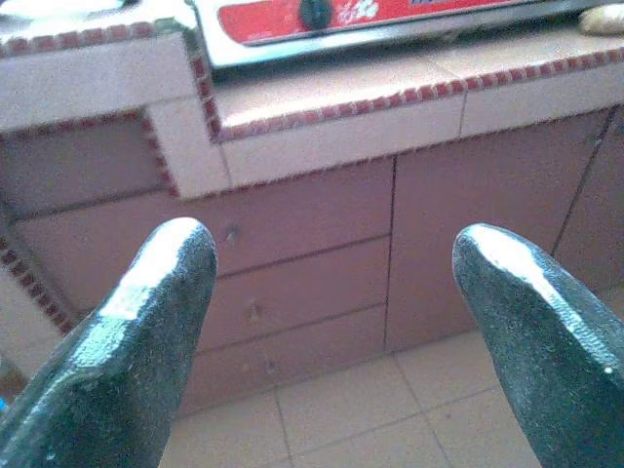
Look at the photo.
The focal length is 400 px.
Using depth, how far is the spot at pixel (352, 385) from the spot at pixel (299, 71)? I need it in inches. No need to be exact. The distance is about 26 inches.
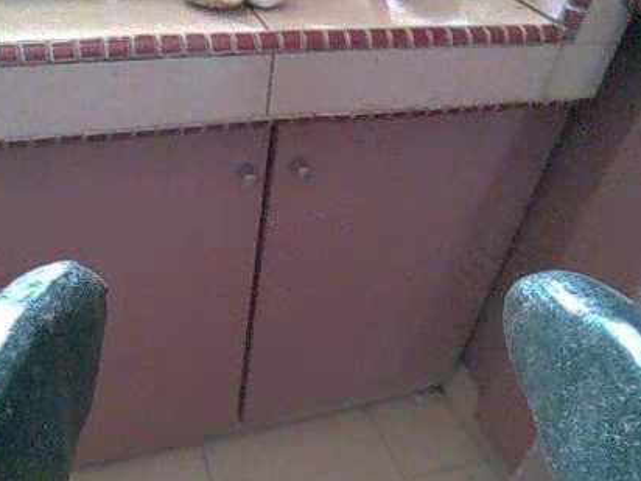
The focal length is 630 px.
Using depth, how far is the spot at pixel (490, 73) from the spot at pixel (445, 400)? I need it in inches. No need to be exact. The distance is about 24 inches.
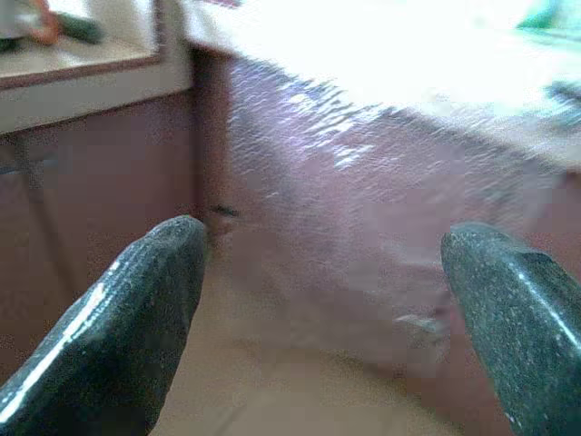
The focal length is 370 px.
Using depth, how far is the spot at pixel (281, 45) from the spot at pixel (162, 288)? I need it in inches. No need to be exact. The distance is about 23 inches.
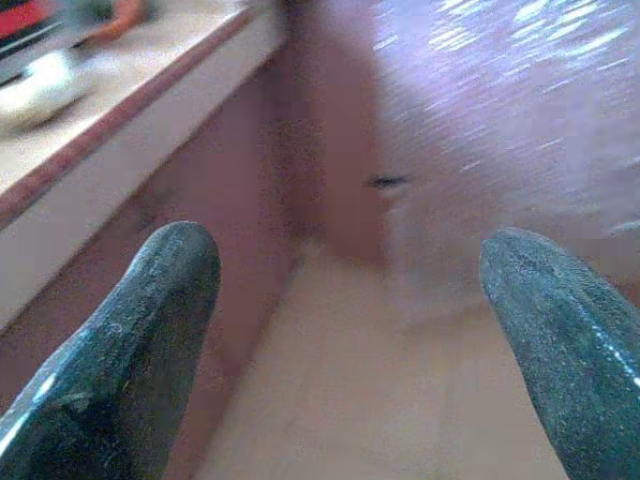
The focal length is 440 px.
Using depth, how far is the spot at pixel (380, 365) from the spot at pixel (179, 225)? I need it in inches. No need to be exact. The distance is about 34 inches.
